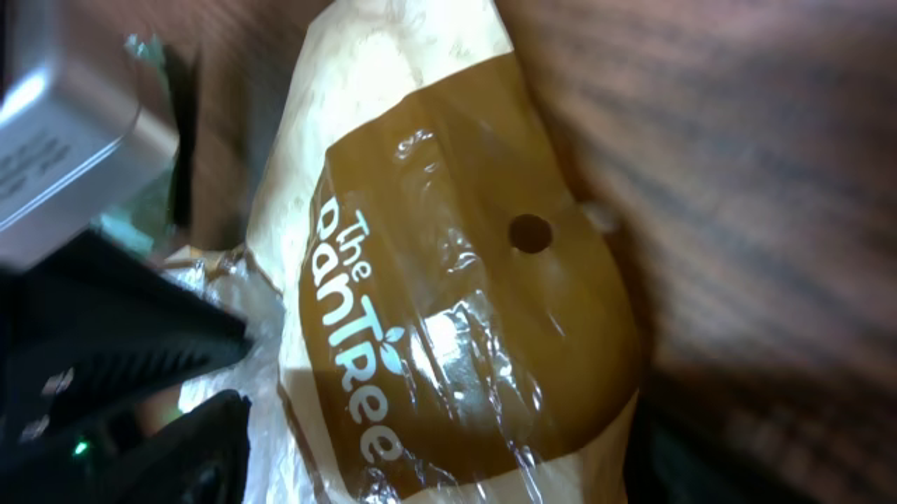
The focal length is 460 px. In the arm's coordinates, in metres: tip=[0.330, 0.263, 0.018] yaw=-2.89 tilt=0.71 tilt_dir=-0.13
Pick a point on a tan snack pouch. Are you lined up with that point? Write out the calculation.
Tan snack pouch: pixel (463, 352)
Spot straight below the gripper: (443, 416)
Gap right in the picture ≈ 0.009 m
Gap up in the picture ≈ 0.019 m
Picture right, in the arm's axes = (cos(yaw), sin(yaw)) = (cos(-2.89), sin(-2.89)) = (-0.969, -0.249)
Picture up, in the arm's axes = (-sin(yaw), cos(yaw)) = (0.249, -0.969)
Move = gap right × picture right + gap up × picture up = 0.009 × (-0.969, -0.249) + 0.019 × (0.249, -0.969) = (-0.004, -0.021) m
Target = tip + move = (0.330, 0.263) + (-0.004, -0.021) = (0.326, 0.242) m
Distance to move = √((-0.004)² + (-0.021)²) = 0.021 m
Lined up (within 0.02 m)? 0.021 ≥ 0.02, so no
